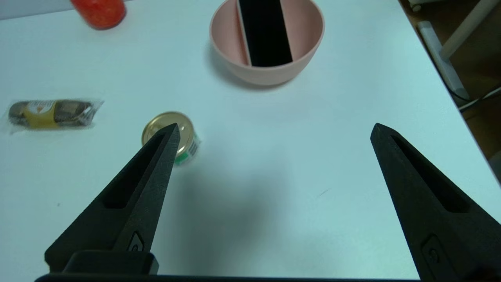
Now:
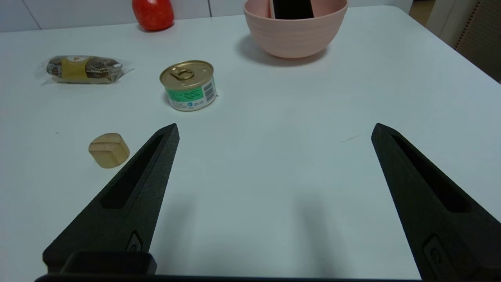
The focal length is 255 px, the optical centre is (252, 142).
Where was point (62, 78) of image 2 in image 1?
[30, 127]
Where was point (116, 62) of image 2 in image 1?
[84, 106]
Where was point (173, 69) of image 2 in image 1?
[152, 128]
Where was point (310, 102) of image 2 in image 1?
[288, 145]
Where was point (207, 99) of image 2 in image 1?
[192, 155]
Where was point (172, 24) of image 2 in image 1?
[124, 14]
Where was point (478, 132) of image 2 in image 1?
hidden
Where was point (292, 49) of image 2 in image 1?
[267, 83]
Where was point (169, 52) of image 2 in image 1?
[134, 69]
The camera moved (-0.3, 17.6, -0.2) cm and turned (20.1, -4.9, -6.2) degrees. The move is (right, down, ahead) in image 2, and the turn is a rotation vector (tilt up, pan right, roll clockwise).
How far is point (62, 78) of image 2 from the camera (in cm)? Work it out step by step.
Same point in image 1: (30, 127)
Lens distortion: small
Without the rotation = (30, 127) rotated by (-20.1, 4.9, 6.2) degrees = (59, 194)
Shift in y = 194 − 78 = 116 px
Pixels from centre = 194 − 142 = 52 px
Depth = (focal length × move down − pixels from centre × move ahead) / shift = (255 × 17.6 − 52 × (-0.2)) / 116 = (4488 − (-10.4)) / 116 = 4498.4 / 116 = 38.8 cm
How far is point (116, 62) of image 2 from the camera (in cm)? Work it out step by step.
Same point in image 1: (84, 106)
Lens distortion: small
Without the rotation = (84, 106) rotated by (-20.1, 4.9, 6.2) degrees = (113, 180)
Shift in y = 180 − 62 = 118 px
Pixels from centre = 180 − 142 = 38 px
Depth = (focal length × move down − pixels from centre × move ahead) / shift = (255 × 17.6 − 38 × (-0.2)) / 118 = (4488 − (-7.6)) / 118 = 4495.6 / 118 = 38.1 cm
